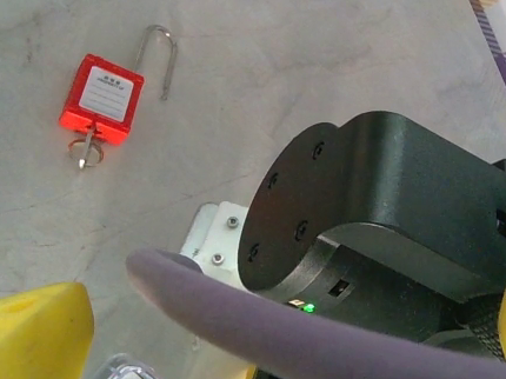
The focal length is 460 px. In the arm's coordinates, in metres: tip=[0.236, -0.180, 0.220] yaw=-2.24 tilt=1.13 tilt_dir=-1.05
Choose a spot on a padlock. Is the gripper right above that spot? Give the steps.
Padlock: at (104, 93)
Where the gripper would land: (47, 370)
Offset right in the picture ~ -0.012 m (measured parallel to the ground, though from here the point appears right of the landing spot)
Offset up in the picture ~ 0.150 m
Picture right, in the arm's axes = (cos(yaw), sin(yaw)) = (cos(-2.24), sin(-2.24)) = (-0.620, -0.784)
Picture up, in the arm's axes = (-sin(yaw), cos(yaw)) = (0.784, -0.620)
Move = offset right * picture right + offset up * picture up = -0.012 * (-0.620, -0.784) + 0.150 * (0.784, -0.620) = (0.125, -0.084) m
New position = tip + move = (0.236, -0.180) + (0.125, -0.084) = (0.361, -0.264) m
Length of the move = sqrt(0.125**2 + (-0.084)**2) = 0.151 m
Lined up (within 0.02 m)? 0.151 >= 0.02, so no
